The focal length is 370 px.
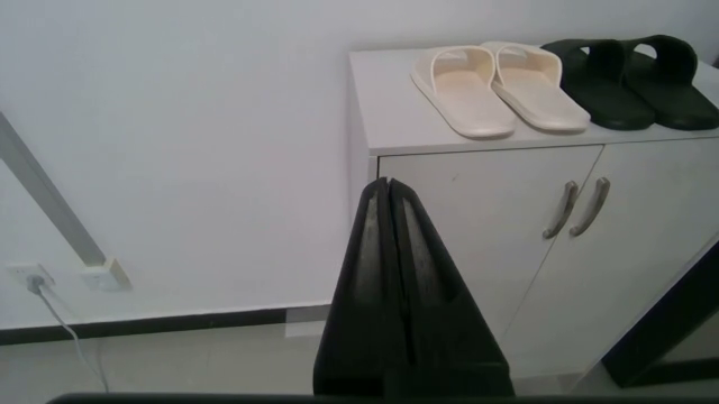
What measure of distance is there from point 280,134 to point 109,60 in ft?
0.869

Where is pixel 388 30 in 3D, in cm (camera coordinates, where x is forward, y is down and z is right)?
(54.8, -26.4, 4.9)

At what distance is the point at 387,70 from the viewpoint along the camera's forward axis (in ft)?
1.600

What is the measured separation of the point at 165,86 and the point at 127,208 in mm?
274

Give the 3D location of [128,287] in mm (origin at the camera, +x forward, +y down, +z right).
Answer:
(849, 192, -530)

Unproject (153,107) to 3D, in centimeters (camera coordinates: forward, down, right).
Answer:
(57.6, -15.7, -32.0)

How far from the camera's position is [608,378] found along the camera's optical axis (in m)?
0.923

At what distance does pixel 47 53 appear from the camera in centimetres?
51.1

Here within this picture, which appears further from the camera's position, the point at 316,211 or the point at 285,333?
the point at 285,333

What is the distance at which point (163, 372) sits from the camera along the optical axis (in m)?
0.900

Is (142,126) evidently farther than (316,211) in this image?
No

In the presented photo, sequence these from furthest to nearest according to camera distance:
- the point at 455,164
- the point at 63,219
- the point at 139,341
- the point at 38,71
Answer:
the point at 139,341 > the point at 63,219 > the point at 38,71 > the point at 455,164

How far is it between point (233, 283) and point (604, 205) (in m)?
0.766

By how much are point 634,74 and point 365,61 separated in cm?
33.9

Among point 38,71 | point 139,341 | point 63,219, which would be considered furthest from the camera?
point 139,341

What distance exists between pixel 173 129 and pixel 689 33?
34.88 inches

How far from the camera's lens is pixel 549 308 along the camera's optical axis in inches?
23.27

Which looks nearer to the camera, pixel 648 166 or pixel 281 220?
pixel 648 166

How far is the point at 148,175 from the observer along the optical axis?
656mm

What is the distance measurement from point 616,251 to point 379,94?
398 mm

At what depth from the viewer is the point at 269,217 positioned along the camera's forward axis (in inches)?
29.48

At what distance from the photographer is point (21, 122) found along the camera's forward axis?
0.571m

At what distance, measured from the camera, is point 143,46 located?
0.519 metres
